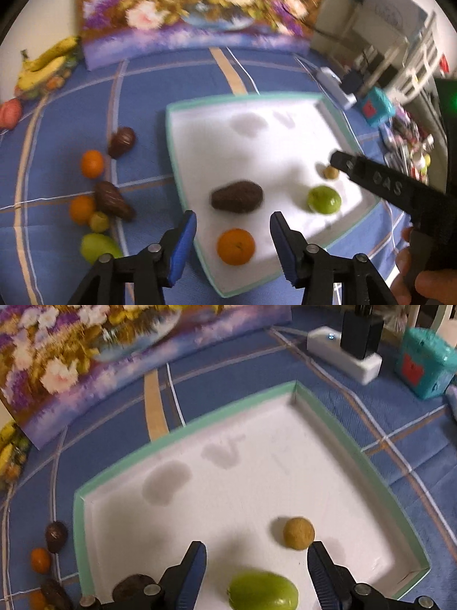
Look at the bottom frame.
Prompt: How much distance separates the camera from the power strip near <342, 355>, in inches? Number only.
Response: 9.9

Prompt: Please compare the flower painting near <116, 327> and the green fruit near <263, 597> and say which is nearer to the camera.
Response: green fruit

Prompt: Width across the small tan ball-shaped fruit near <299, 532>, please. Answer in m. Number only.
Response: 0.025

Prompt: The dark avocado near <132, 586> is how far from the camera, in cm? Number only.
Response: 15.2

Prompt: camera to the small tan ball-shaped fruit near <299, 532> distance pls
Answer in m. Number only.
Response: 0.166

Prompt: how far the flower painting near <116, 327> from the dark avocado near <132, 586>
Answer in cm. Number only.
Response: 36.8

